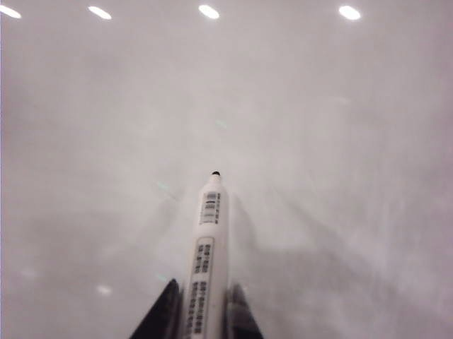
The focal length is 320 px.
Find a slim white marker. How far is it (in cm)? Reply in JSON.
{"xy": [203, 303], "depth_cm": 9.0}
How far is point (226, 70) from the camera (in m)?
0.222
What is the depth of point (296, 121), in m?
0.214
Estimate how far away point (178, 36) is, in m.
0.228
